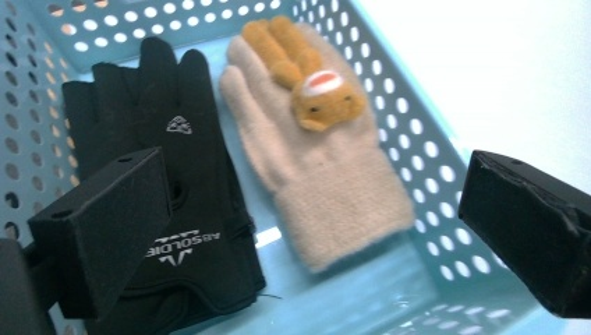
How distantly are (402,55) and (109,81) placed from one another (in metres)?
0.247

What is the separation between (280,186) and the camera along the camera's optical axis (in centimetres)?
18.2

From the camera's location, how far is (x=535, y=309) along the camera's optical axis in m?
0.101

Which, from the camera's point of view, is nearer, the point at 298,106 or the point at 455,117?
the point at 298,106

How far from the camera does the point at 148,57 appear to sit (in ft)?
0.724

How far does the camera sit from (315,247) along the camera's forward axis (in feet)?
0.554

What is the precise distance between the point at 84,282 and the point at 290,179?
0.418 feet

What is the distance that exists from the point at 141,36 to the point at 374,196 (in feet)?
0.732

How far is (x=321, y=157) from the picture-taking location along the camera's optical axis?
181 millimetres

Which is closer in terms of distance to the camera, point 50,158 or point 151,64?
point 50,158

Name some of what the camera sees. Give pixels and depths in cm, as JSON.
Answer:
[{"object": "black glove", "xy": [201, 176], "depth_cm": 18.6}]

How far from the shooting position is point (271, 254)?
19.4 centimetres

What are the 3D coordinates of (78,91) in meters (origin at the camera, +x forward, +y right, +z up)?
(0.203, -0.147, 0.052)

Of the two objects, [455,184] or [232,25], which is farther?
[232,25]

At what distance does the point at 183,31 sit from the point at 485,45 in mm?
291

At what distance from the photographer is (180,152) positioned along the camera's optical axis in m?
0.188

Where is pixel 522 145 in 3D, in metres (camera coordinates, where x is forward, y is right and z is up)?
(0.250, 0.188, 0.018)

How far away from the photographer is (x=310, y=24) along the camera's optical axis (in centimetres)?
24.7
